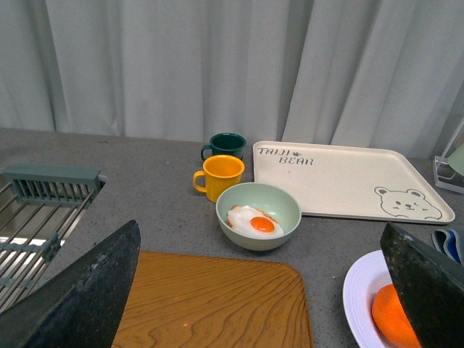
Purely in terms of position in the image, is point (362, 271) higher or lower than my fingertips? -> In the image, point (362, 271) appears lower than the fingertips.
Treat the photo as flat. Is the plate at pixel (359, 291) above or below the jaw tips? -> In the photo, the plate at pixel (359, 291) is below the jaw tips.
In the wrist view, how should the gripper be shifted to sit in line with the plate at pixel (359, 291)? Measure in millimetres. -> Jog 152mm right and 239mm down.
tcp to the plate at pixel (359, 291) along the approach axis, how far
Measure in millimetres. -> The plate at pixel (359, 291): 165mm.
